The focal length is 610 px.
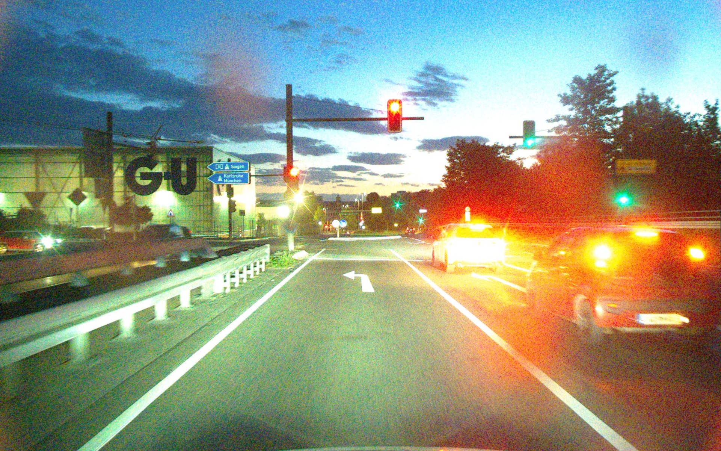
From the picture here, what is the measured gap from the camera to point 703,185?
112 ft

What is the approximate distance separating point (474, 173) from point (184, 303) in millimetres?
71020

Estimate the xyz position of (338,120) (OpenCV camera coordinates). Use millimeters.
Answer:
(-1232, -4300, 27110)

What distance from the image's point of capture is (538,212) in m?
60.2

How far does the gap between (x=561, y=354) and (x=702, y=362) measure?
150 cm

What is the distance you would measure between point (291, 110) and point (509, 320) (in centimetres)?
1944

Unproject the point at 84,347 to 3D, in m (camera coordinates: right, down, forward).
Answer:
(-2.93, 1.25, 6.30)

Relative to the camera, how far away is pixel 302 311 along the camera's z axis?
10277 millimetres

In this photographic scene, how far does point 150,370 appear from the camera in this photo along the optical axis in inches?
240

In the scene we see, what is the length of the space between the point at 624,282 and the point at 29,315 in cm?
637

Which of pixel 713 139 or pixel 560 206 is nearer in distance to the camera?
pixel 713 139

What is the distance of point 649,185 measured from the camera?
125ft

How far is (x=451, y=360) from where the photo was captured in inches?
264

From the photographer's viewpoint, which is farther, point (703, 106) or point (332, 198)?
point (332, 198)

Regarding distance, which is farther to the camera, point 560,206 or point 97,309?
point 560,206

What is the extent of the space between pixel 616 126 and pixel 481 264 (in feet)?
94.2

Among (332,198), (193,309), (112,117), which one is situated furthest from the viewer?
(332,198)

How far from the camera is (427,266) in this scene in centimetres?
2044

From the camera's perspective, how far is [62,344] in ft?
16.5

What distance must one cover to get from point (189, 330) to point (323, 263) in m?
13.4

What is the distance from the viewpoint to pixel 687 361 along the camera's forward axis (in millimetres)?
6725

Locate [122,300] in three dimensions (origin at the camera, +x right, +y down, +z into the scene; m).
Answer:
(-2.51, 0.77, 6.23)

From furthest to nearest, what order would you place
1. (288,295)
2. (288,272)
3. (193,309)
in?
(288,272) → (288,295) → (193,309)
